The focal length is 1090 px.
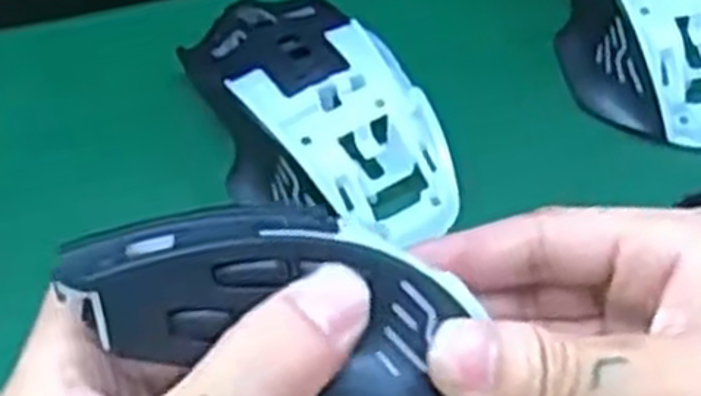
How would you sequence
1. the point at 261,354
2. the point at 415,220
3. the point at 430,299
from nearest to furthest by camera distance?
the point at 261,354
the point at 430,299
the point at 415,220

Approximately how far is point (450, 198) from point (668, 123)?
0.083 metres

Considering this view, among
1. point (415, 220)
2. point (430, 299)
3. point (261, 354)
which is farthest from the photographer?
point (415, 220)

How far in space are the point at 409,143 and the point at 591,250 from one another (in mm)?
105

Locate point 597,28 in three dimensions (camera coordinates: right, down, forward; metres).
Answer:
(0.090, -0.061, 0.395)

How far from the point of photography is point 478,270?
0.947ft

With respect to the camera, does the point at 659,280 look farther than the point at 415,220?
No

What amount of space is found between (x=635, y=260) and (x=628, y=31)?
0.452 ft

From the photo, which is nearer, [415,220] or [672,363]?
[672,363]

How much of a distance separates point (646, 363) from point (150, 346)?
10.8 cm

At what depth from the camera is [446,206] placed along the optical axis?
0.369m

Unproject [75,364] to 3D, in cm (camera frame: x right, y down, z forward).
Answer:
(-6.4, 3.9, 25.6)

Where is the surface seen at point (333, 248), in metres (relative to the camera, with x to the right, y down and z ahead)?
(-0.004, 0.011, 0.241)

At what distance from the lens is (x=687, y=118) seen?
0.382m

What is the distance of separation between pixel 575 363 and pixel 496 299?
0.205 ft

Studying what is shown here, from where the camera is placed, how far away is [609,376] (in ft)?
0.774

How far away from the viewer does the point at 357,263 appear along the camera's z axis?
241 millimetres

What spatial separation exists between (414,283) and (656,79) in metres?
0.174

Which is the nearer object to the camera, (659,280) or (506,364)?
(506,364)

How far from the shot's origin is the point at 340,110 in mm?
363

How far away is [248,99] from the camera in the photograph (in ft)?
1.183

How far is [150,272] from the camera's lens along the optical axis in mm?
237

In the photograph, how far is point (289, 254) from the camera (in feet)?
0.785
